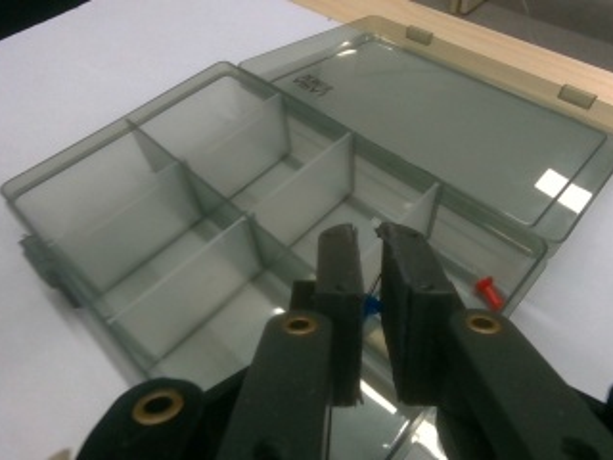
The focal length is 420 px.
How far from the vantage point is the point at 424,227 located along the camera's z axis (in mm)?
183

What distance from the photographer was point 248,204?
8.91 inches

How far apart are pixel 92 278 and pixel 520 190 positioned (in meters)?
0.21

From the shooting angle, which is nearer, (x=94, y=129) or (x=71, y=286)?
(x=71, y=286)

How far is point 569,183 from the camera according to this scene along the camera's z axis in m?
0.21

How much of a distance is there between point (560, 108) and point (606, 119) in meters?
0.03

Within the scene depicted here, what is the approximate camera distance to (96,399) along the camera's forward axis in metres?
0.17

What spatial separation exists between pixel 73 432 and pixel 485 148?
0.24m

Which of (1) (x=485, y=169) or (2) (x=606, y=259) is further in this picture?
(1) (x=485, y=169)

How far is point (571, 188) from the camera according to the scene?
21.1 centimetres

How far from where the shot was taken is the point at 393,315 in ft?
0.26

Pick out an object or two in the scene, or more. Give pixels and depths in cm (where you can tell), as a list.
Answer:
- small blue pushpin (368, 305)
- red pushpin (485, 290): 17.6 cm

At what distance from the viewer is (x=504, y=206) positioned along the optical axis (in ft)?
0.68

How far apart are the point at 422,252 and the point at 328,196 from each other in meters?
0.13

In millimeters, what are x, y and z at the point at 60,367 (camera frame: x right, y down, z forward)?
(-105, 59, 184)

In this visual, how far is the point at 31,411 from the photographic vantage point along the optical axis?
0.17 m

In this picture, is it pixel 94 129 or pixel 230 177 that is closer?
pixel 230 177

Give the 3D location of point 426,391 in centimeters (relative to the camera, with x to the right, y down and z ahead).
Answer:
(2.2, 2.9, 7.4)
